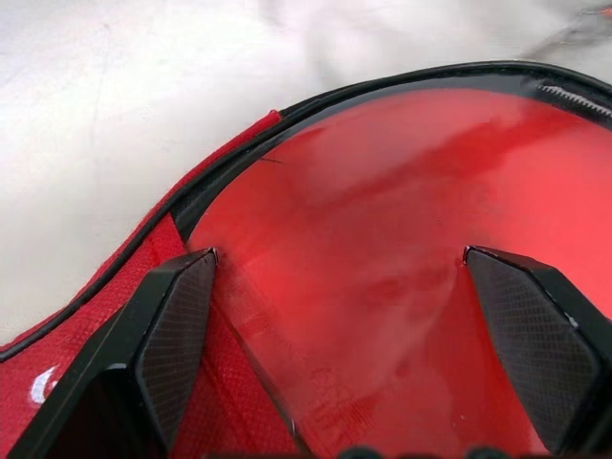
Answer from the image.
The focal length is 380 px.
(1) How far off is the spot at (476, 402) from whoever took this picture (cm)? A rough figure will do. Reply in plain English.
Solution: I'd say 9cm.
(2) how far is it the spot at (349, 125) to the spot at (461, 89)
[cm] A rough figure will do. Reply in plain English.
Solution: Roughly 4cm in a straight line.
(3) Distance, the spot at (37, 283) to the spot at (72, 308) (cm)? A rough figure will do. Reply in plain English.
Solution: ~2cm
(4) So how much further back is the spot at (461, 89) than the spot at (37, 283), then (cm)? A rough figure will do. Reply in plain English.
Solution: 2cm behind.
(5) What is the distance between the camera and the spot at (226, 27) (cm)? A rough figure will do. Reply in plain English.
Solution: I'd say 17cm.
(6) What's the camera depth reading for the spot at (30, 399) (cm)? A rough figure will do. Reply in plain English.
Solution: 8cm from the camera.
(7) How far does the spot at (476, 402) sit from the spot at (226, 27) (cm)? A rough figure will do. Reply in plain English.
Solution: approx 17cm
